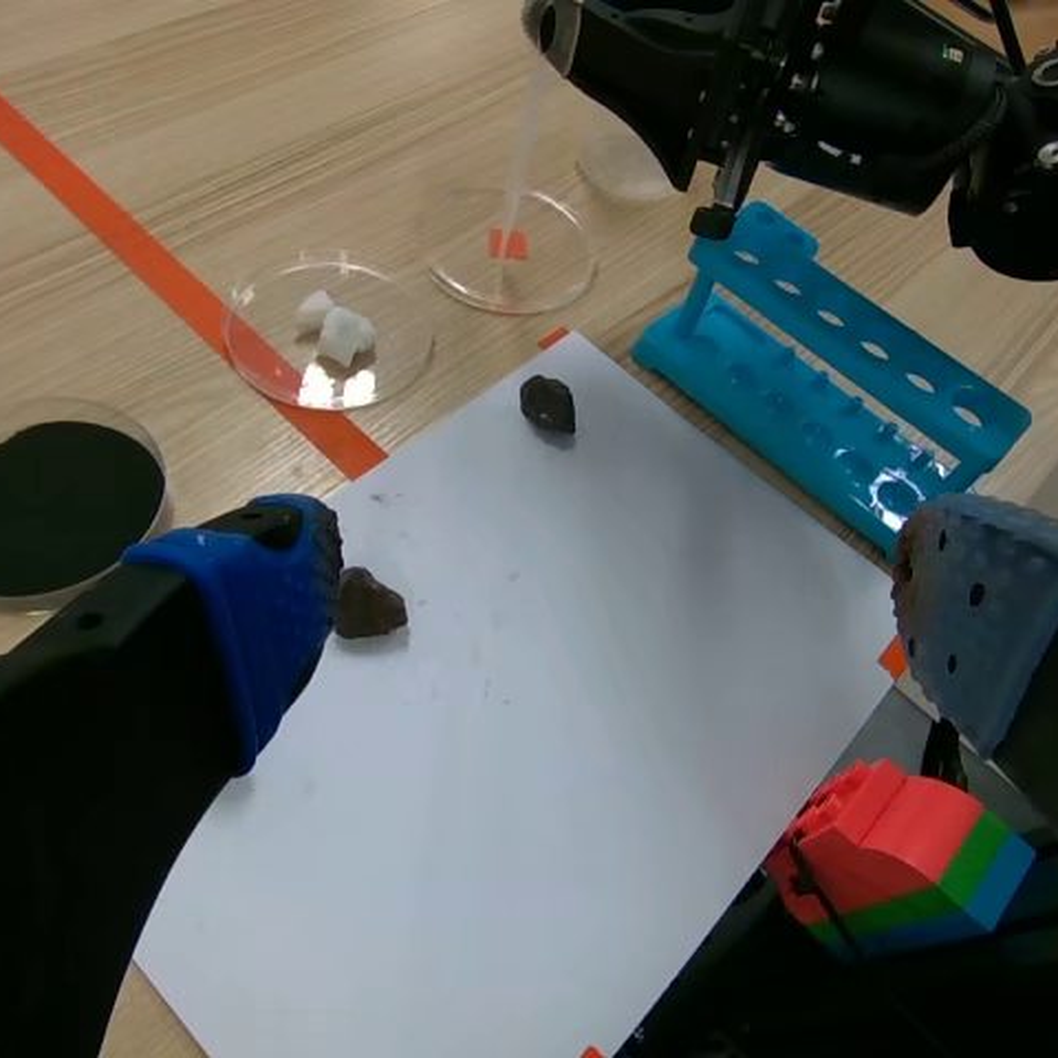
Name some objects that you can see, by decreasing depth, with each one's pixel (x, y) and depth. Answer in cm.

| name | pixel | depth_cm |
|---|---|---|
| petri dish | [611, 155] | 47.0 |
| orange tape strip | [516, 245] | 44.4 |
| petri dish | [547, 261] | 44.1 |
| white chunk | [316, 307] | 38.2 |
| petri dish | [263, 344] | 38.1 |
| white chunk | [347, 333] | 37.8 |
| dark rock | [545, 402] | 37.3 |
| orange tape strip | [893, 657] | 35.2 |
| blue test tube rack | [948, 426] | 33.1 |
| dark rock | [366, 607] | 30.7 |
| white paper sheet | [505, 823] | 29.1 |
| colorful toy block | [907, 862] | 28.7 |

